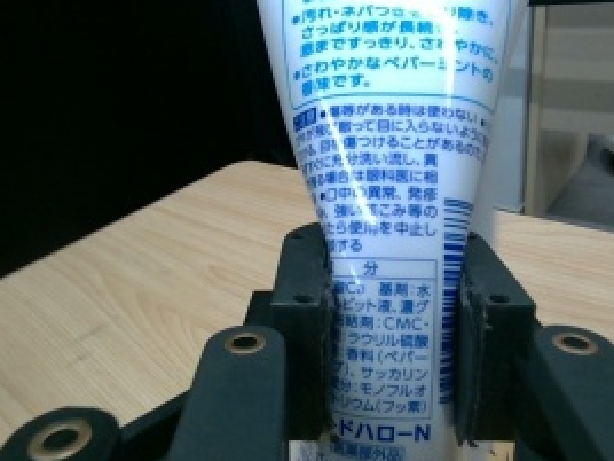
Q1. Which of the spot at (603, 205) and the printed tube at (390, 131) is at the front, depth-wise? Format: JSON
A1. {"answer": "printed tube at (390, 131)"}

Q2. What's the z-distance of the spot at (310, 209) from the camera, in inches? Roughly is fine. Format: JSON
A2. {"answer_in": 18}

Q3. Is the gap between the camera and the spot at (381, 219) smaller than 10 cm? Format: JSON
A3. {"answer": true}

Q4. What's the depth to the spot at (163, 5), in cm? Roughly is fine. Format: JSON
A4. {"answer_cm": 126}

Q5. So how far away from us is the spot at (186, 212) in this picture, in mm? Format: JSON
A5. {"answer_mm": 503}

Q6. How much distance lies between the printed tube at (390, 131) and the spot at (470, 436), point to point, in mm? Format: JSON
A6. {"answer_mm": 53}

